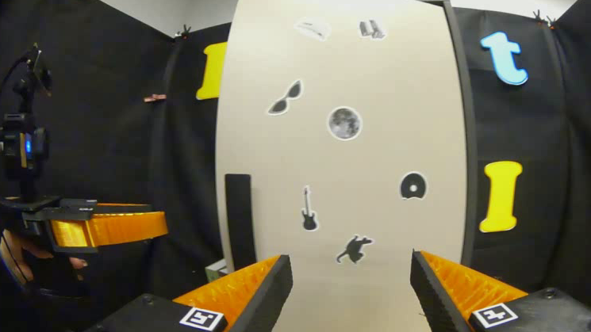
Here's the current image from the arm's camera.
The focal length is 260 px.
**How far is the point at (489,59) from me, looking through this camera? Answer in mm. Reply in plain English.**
Seen from the camera, the point at (489,59) lies at a depth of 673 millimeters.

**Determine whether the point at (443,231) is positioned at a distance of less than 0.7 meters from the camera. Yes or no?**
yes

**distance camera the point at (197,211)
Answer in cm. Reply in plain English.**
From the lens, the point at (197,211) is about 96.6 centimeters away.

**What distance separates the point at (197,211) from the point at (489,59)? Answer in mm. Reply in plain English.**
The 3D distance between the point at (197,211) and the point at (489,59) comes to 1339 millimeters.

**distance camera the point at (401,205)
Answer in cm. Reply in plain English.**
The distance from the camera to the point at (401,205) is 33.0 centimeters.

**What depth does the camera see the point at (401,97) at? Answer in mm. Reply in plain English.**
The range from the camera to the point at (401,97) is 329 millimeters.

